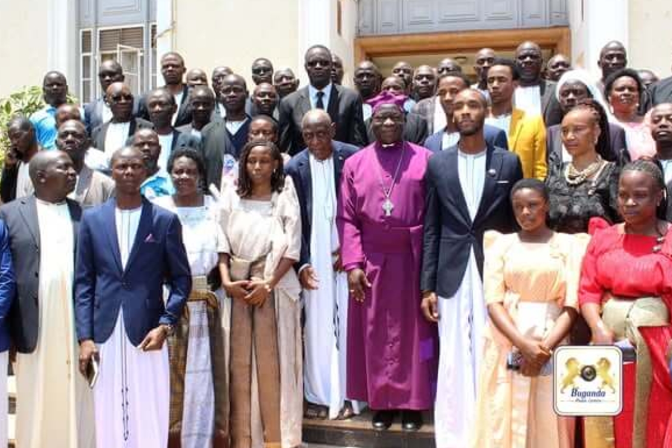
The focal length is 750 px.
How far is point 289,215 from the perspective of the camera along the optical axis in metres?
4.79

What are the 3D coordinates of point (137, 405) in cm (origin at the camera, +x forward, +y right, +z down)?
(424, -112, 102)

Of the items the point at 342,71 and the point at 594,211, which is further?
the point at 342,71

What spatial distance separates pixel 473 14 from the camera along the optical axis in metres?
13.6

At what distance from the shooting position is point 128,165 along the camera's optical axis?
427 centimetres

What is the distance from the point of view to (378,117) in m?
4.96

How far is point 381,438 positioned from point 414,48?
10229 millimetres

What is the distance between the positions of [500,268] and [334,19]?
921cm

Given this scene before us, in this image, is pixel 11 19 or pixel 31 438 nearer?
pixel 31 438

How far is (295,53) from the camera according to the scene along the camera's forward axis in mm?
12516

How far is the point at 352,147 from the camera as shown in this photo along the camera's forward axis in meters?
5.40

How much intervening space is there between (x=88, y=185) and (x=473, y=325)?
9.09 ft

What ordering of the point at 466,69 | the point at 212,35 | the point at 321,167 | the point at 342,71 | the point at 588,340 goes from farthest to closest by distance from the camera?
the point at 466,69 → the point at 212,35 → the point at 342,71 → the point at 321,167 → the point at 588,340

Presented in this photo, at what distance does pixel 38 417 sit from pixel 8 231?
1.09 meters

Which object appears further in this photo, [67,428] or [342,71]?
[342,71]

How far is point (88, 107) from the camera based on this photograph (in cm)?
772

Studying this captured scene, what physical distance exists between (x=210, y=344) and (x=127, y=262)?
2.58 ft

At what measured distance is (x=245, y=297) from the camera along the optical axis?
4599 millimetres

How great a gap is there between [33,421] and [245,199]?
5.91ft

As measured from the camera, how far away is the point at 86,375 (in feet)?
13.8

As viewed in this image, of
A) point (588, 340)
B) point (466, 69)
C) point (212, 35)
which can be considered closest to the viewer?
point (588, 340)

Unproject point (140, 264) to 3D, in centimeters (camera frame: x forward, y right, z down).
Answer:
(424, -110, 23)

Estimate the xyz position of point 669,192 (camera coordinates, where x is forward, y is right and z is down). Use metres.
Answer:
(4.28, 1.90, -0.18)
